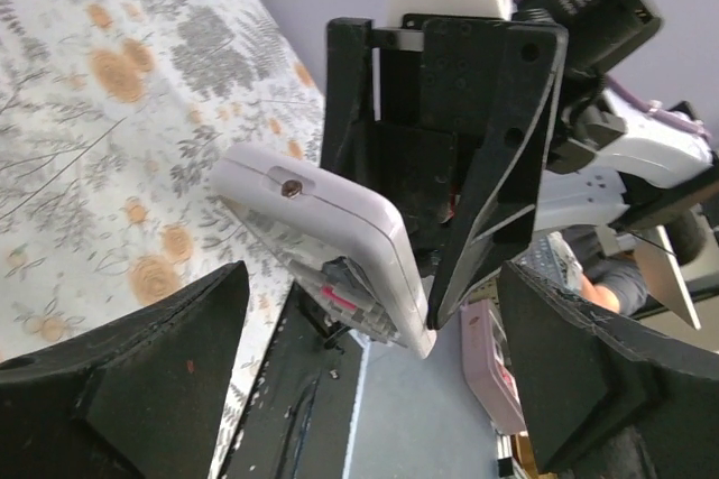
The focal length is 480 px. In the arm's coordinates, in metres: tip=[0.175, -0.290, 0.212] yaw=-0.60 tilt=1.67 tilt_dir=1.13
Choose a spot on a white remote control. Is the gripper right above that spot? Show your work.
White remote control: at (326, 226)
Going straight down, the gripper lands at: (0, 441)
Error right in the image ≈ -0.036 m (as if seen from straight overhead; perspective puts the point's pixel right of the landing spot)
Error up in the image ≈ -0.018 m (as if seen from straight overhead; perspective puts the point's pixel above the landing spot)
Image right, in the arm's axes = (cos(yaw), sin(yaw)) = (cos(-0.60), sin(-0.60)) = (0.825, -0.565)
Image up, in the arm's axes = (-sin(yaw), cos(yaw)) = (0.565, 0.825)
Move = error right * image right + error up * image up = -0.036 * (0.825, -0.565) + (-0.018) * (0.565, 0.825) = (-0.040, 0.005) m
Target = tip + move = (0.175, -0.290) + (-0.040, 0.005) = (0.135, -0.285) m
Distance to move = sqrt((-0.040)^2 + 0.005^2) = 0.040 m
Lined up (within 0.02 m)? 0.040 >= 0.02, so no
